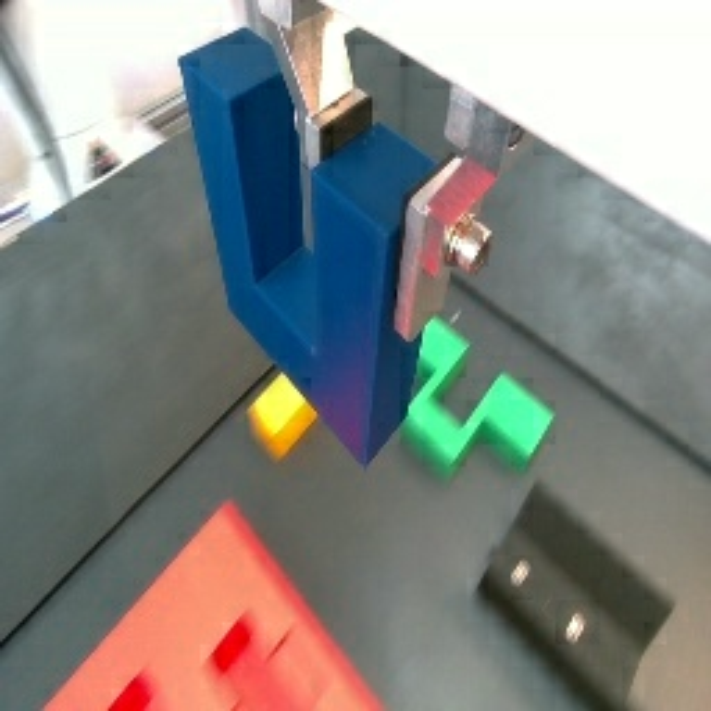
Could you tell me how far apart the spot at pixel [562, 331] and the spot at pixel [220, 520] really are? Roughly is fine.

16 in.

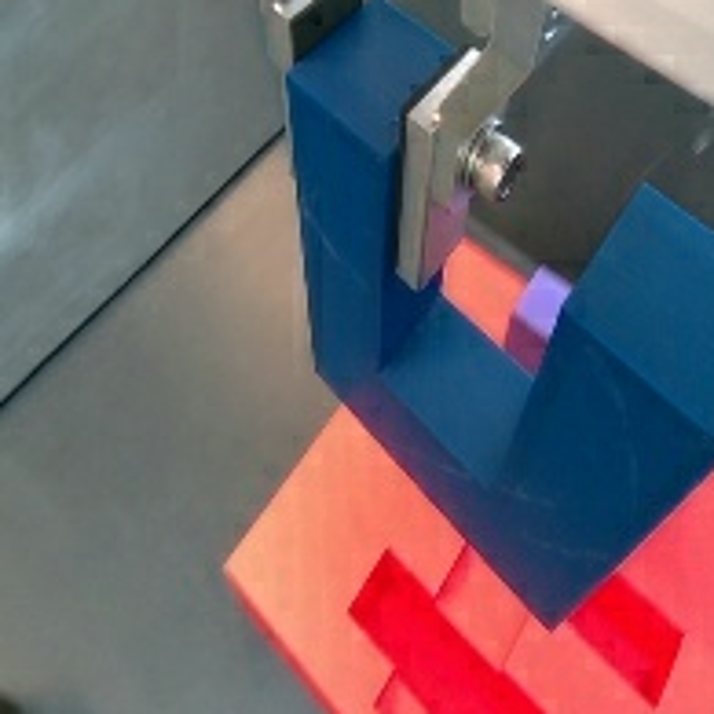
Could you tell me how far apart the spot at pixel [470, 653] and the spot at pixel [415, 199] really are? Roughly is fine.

9 in.

